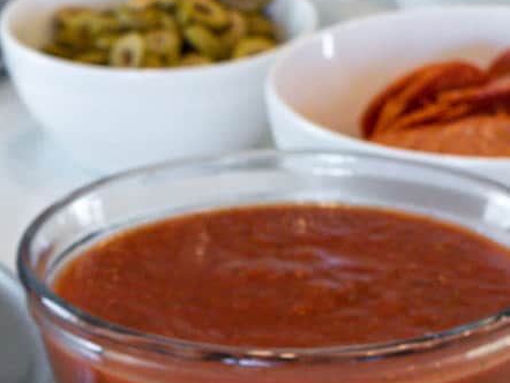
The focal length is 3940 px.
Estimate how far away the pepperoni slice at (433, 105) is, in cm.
151.4
